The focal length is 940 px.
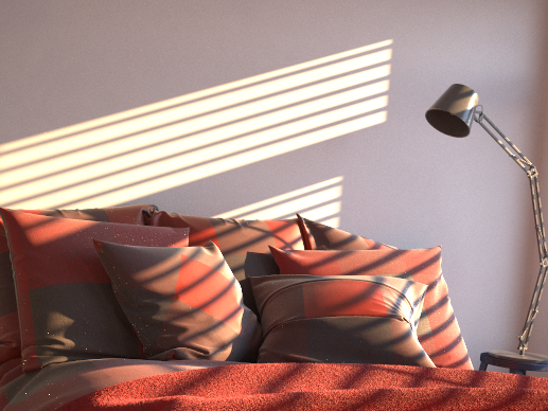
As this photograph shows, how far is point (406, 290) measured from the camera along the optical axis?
344 centimetres

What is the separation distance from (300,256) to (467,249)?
120 centimetres

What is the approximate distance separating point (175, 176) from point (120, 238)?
2.26ft

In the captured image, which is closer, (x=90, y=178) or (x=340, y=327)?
(x=340, y=327)

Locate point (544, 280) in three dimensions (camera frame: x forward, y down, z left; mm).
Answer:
(4216, 333, -1195)

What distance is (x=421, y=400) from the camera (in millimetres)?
2090

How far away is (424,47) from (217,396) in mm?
2633

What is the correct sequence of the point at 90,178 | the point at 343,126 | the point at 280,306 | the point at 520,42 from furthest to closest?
the point at 520,42, the point at 343,126, the point at 90,178, the point at 280,306

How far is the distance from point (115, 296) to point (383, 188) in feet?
5.38

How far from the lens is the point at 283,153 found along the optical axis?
4.14m

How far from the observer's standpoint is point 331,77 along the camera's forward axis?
4224 millimetres

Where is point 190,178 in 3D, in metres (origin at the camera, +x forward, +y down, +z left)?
(3.97, -0.11, 0.36)

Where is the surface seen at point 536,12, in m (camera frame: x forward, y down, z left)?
(4.65, -0.93, -1.27)

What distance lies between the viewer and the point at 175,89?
394 centimetres

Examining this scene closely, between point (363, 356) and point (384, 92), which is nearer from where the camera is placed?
point (363, 356)

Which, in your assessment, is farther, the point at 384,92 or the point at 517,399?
the point at 384,92

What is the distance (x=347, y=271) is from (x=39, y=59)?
4.85 ft

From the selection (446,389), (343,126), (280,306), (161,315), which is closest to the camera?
(446,389)

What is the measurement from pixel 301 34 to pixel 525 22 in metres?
1.19

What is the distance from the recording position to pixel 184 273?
3178 mm

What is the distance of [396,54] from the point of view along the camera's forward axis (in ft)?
14.3

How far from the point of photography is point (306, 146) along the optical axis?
418 centimetres

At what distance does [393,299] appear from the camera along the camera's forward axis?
329 centimetres
